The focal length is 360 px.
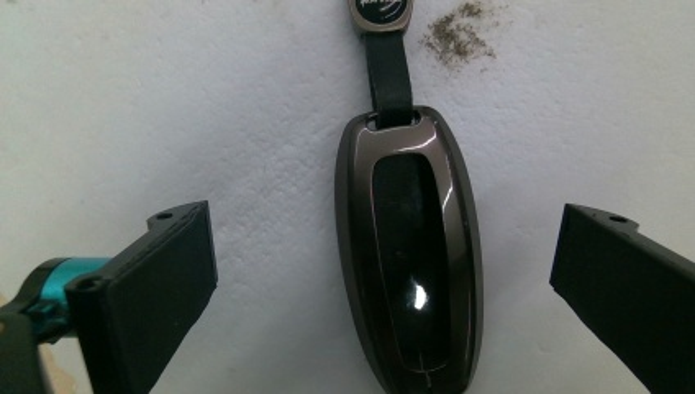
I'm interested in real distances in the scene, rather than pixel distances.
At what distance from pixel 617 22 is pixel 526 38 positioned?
0.029 meters

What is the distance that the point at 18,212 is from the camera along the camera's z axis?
0.409 feet

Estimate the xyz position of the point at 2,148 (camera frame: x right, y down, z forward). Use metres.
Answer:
(-0.121, -0.017, 0.124)

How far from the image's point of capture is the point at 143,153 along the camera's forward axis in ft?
0.401

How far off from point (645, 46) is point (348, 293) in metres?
0.125

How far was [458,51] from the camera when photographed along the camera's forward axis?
0.387 ft

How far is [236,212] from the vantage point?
0.122 m

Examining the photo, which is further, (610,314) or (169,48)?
(169,48)

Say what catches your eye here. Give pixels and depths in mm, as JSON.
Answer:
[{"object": "key fob", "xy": [407, 253], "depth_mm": 106}, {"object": "white mat", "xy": [164, 99], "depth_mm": 122}]

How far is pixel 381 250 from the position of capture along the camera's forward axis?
0.104 m

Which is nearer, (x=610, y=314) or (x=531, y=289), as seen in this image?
(x=610, y=314)

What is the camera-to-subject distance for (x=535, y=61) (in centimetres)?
11.7

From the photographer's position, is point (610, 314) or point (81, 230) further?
point (81, 230)

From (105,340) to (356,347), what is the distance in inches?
3.27

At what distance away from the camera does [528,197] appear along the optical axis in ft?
0.387

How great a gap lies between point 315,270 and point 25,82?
120 mm

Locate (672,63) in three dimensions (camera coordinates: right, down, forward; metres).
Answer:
(0.106, -0.044, 0.115)

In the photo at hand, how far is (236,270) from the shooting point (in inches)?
4.82
